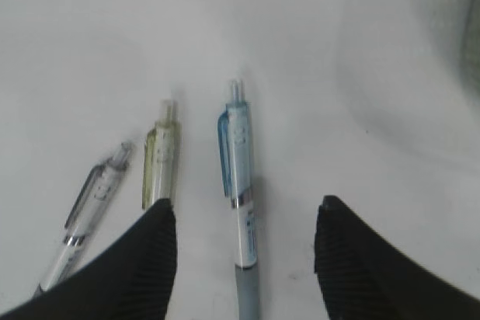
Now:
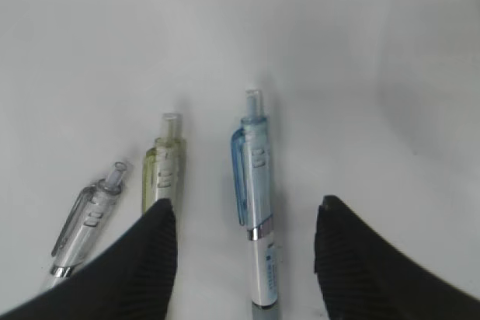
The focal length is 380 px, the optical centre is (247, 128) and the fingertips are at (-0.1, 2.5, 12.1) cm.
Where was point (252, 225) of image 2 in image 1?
[235, 195]
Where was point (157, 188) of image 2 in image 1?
[156, 163]
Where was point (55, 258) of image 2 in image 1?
[67, 230]
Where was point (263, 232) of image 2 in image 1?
[244, 201]
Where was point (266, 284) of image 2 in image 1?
[246, 247]
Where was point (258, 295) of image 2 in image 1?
[240, 257]
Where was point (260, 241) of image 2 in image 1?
[241, 208]
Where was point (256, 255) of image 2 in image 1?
[238, 221]
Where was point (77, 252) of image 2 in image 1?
[87, 223]
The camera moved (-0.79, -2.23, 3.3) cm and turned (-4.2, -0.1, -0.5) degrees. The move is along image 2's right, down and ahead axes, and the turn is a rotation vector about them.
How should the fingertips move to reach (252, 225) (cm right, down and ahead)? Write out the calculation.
In image 1: (235, 195)
Lens distortion: small
With the camera's turn undone = (235, 195) rotated by (4.2, 0.1, 0.5) degrees = (235, 166)
Parallax in y = 166 − 225 = -59 px
Pixels from centre = 166 − 128 = 38 px
Depth = (focal length × move down − pixels from centre × move ahead) / parallax = (380 × (-2.23) − 38 × 3.3) / (-59) = (-847.4 − 125.4) / (-59) = -972.8 / (-59) = 16.5 cm
Right of the camera = (x − centre x) × depth / focal length = (252 − 247) × 16.5 / 380 = 0.2 cm
Down from the camera = (y − centre y) × depth / focal length = (225 − 128) × 16.5 / 380 = 4.2 cm
Offset = (right, down, depth) − fingertips = (0.2, 4.2, 16.5) − (-0.1, 2.5, 12.1) = (0.3, 1.7, 4.4) cm
Between the fingers? no
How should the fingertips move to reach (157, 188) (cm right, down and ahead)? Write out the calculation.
In image 1: (156, 163)
Lens distortion: small
With the camera's turn undone = (156, 163) rotated by (4.2, 0.1, 0.5) degrees = (157, 134)
Parallax in y = 134 − 188 = -54 px
Pixels from centre = 134 − 128 = 6 px
Depth = (focal length × move down − pixels from centre × move ahead) / parallax = (380 × (-2.23) − 6 × 3.3) / (-54) = (-847.4 − 19.8) / (-54) = -867.2 / (-54) = 16.1 cm
Right of the camera = (x − centre x) × depth / focal length = (157 − 247) × 16.1 / 380 = -3.8 cm
Down from the camera = (y − centre y) × depth / focal length = (188 − 128) × 16.1 / 380 = 2.5 cm
Offset = (right, down, depth) − fingertips = (-3.8, 2.5, 16.1) − (-0.1, 2.5, 12.1) = (-3.7, 0.0, 4.0) cm
Between the fingers? no
